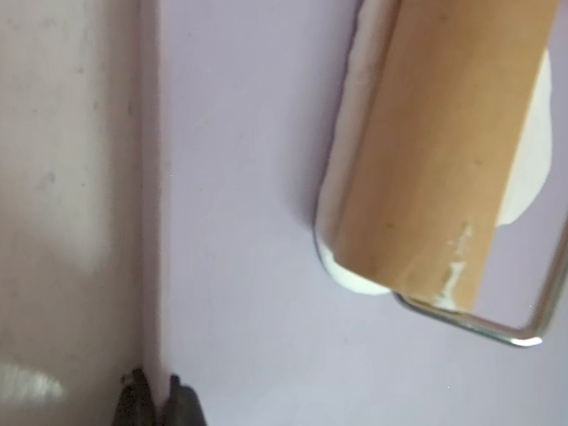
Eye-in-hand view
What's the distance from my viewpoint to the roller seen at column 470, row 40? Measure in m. It's roughly 0.112 metres from the lens.
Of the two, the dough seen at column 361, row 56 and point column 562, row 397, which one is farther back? That's point column 562, row 397.
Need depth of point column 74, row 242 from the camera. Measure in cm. Around 8.1 centimetres.
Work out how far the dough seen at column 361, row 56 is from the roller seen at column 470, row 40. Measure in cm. About 2.2 centimetres, straight-line.
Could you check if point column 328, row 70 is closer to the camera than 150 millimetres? Yes
